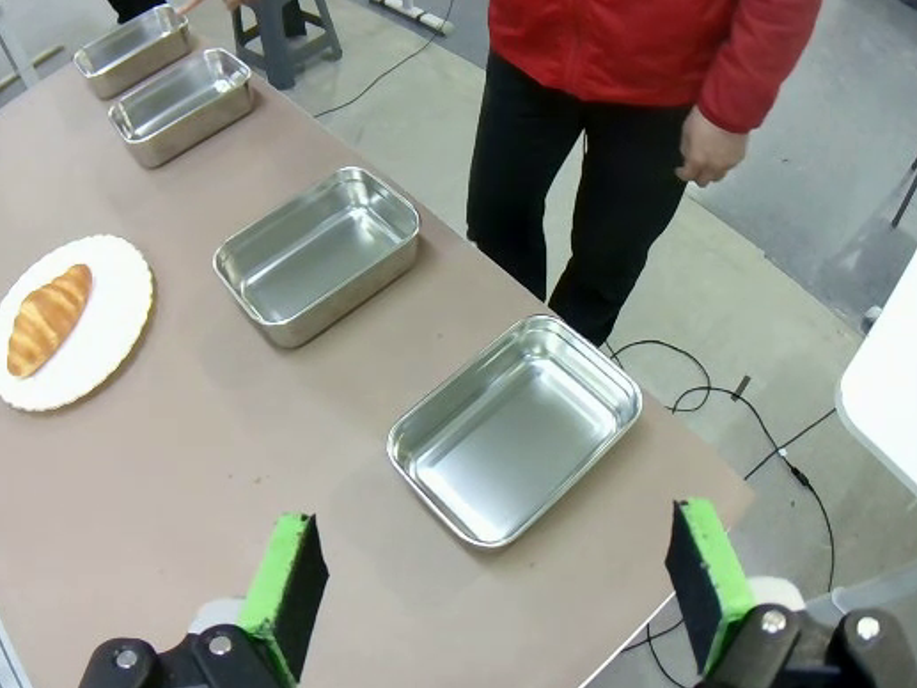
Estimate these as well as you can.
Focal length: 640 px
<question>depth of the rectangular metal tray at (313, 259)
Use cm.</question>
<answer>63.9 centimeters.</answer>
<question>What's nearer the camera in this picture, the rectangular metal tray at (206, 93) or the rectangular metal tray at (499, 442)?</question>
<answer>The rectangular metal tray at (499, 442).</answer>
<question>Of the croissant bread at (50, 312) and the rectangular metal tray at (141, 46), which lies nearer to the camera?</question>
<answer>The croissant bread.</answer>
